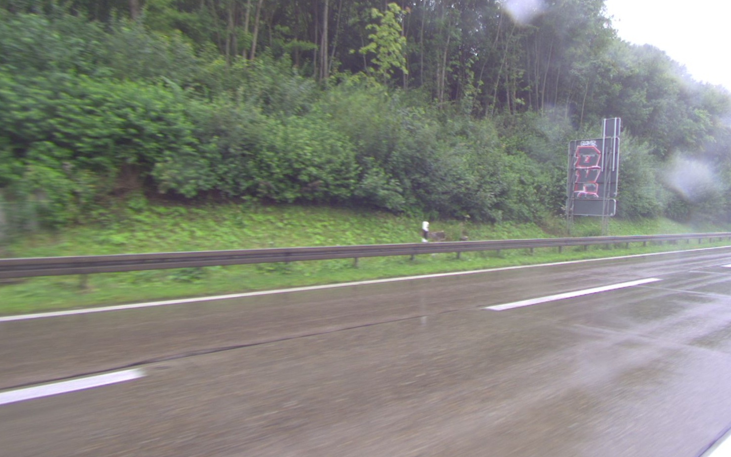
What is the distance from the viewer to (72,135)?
12903 mm

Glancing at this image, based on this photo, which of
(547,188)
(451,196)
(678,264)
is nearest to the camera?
(678,264)

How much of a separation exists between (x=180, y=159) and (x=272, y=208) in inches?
127

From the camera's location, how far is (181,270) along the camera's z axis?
1008cm

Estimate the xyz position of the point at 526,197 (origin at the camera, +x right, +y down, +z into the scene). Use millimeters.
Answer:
(8160, -1509, 24636)

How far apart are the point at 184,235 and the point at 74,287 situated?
4462 mm

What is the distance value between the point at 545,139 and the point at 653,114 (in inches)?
826

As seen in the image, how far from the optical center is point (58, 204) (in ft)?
39.7

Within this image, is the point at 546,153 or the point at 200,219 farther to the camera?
the point at 546,153

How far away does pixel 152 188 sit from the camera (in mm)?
14589

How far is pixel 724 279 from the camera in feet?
38.9

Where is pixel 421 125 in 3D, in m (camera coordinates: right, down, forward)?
(2.64, -4.68, 22.98)

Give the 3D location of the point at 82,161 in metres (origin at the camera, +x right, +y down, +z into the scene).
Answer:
(-7.50, -1.71, 13.35)

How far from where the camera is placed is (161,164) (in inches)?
534

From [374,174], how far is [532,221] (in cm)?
1027

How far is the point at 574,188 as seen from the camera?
2465 centimetres

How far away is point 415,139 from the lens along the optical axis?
20564 millimetres

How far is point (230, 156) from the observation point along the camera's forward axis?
15676 millimetres

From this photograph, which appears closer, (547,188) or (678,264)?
(678,264)

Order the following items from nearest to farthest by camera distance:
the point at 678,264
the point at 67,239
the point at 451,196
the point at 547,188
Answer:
the point at 67,239 < the point at 678,264 < the point at 451,196 < the point at 547,188

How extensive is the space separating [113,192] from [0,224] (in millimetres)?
2595

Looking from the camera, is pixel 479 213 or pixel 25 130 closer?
pixel 25 130

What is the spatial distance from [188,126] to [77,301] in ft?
23.3
